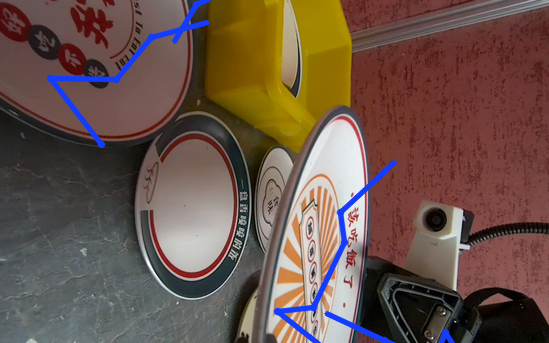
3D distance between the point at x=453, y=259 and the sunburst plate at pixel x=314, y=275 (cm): 17.3
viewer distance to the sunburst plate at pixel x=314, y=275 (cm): 15.3
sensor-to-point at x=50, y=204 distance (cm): 16.6
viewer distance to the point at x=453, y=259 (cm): 25.4
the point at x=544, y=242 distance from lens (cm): 58.0
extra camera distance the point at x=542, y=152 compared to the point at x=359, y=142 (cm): 41.5
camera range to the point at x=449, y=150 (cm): 66.8
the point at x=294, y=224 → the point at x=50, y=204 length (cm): 16.3
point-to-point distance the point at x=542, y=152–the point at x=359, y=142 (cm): 64.2
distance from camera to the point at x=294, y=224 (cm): 12.0
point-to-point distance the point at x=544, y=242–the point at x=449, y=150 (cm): 24.5
